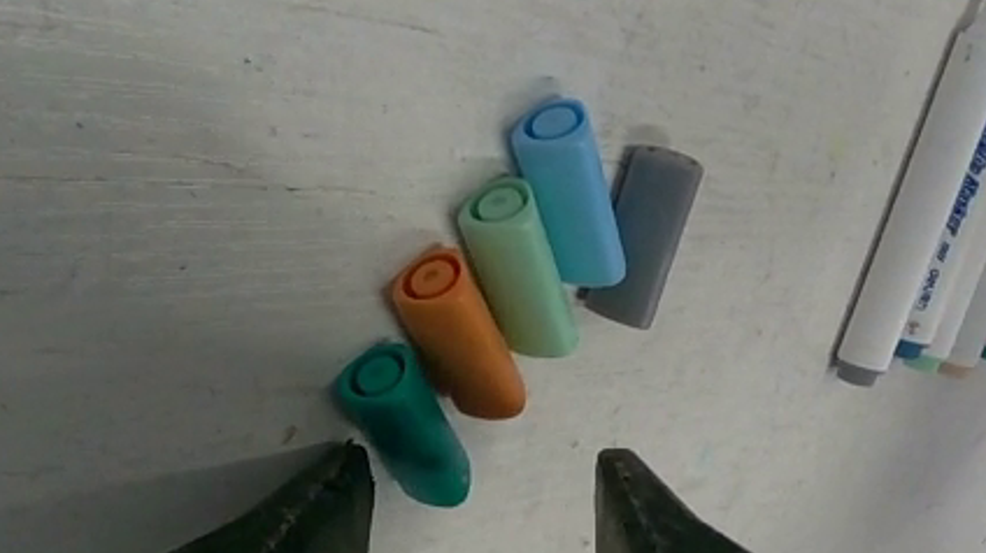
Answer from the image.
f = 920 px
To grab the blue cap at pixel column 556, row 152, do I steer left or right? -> right
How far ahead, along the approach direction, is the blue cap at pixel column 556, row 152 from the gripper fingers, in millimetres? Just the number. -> 27
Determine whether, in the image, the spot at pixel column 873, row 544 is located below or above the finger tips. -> below
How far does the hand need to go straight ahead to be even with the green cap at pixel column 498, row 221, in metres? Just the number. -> 0.019
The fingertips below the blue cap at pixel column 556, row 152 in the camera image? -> yes
